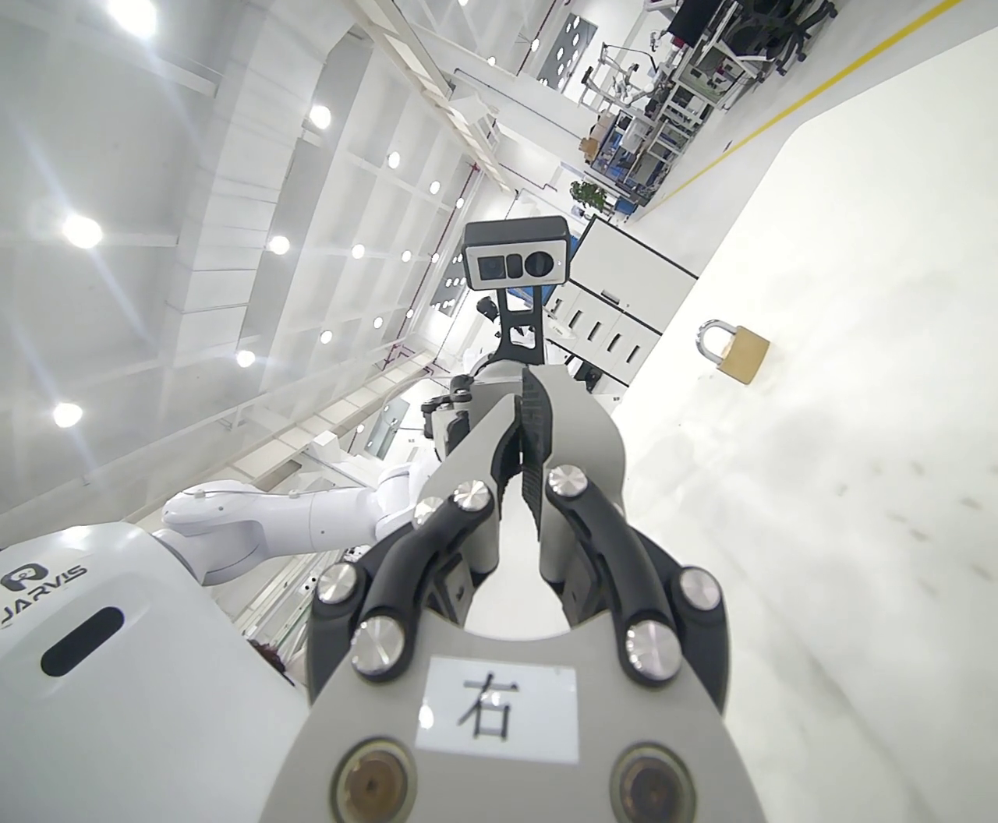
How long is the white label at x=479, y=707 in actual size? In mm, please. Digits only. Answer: 23
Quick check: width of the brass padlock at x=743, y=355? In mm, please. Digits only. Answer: 39
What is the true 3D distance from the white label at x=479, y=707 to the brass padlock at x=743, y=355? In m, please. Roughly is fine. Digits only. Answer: 0.34
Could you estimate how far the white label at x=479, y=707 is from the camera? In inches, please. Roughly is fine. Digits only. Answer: 2
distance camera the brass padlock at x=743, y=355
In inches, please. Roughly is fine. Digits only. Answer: 12
